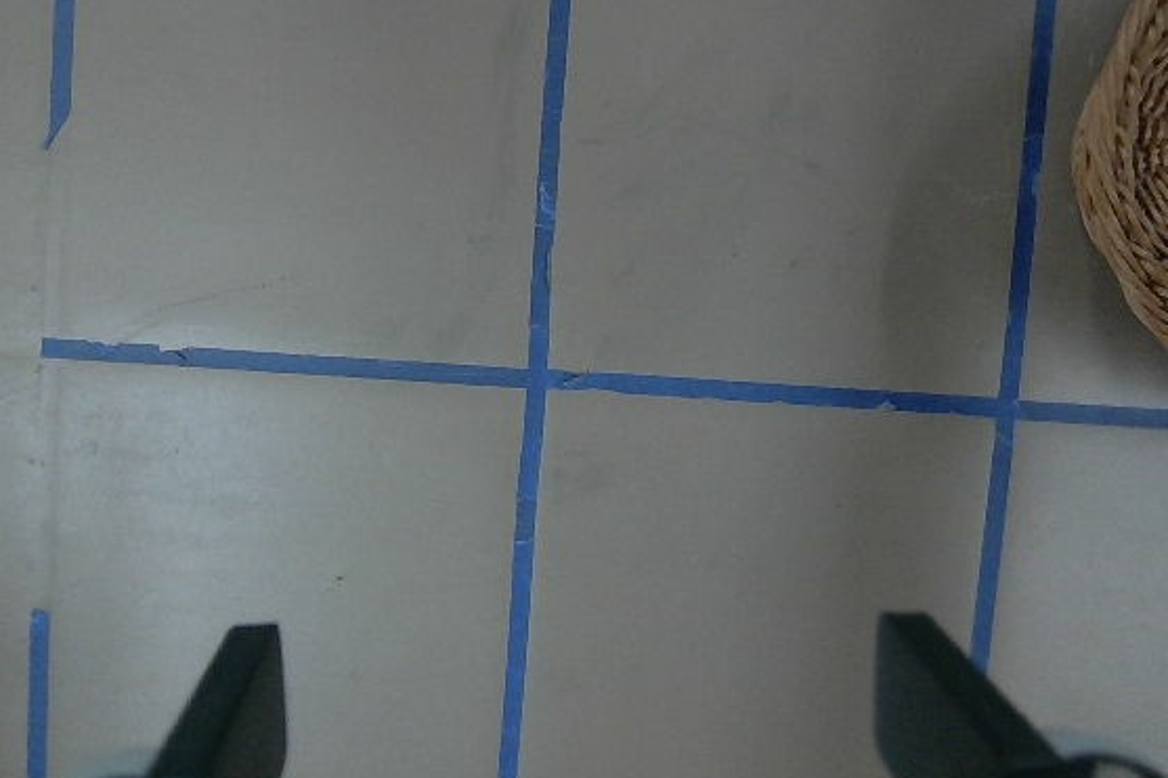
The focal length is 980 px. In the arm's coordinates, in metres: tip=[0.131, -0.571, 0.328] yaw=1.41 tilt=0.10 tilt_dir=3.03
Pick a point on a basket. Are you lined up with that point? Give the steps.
Basket: at (1118, 162)
Going straight down, the gripper lands at: (531, 398)
Error right in the image ≈ 0.246 m
Error up in the image ≈ 0.104 m
Image right, in the arm's axes = (cos(yaw), sin(yaw)) = (cos(1.41), sin(1.41)) = (0.160, 0.987)
Image up, in the arm's axes = (-sin(yaw), cos(yaw)) = (-0.987, 0.160)
Move = error right × image right + error up × image up = 0.246 × (0.160, 0.987) + 0.104 × (-0.987, 0.160) = (-0.063, 0.259) m
Target = tip + move = (0.131, -0.571) + (-0.063, 0.259) = (0.068, -0.312) m
Length of the move = √((-0.063)² + 0.259²) = 0.267 m
Lined up (within 0.02 m)? 0.267 ≥ 0.02, so no
